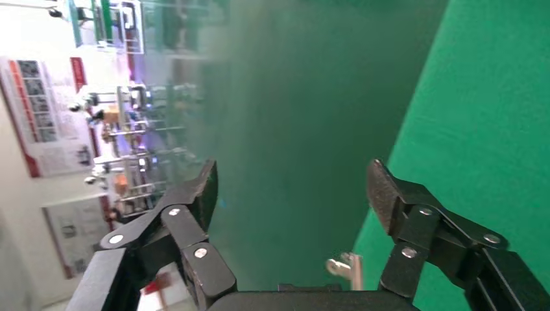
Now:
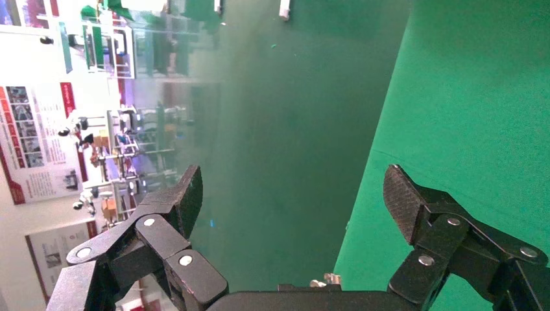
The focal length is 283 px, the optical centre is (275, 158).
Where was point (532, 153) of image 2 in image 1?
out of view
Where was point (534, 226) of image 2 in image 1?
out of view
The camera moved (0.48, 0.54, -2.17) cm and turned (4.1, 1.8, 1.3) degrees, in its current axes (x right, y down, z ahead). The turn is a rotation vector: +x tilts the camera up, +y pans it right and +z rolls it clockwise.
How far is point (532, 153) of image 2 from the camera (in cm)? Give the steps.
Match in image 1: out of view, so can't triangulate
Estimated depth ≈ 24.6 cm
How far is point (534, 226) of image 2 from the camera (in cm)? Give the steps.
Match in image 1: out of view, so can't triangulate
Estimated depth ≈ 25.4 cm
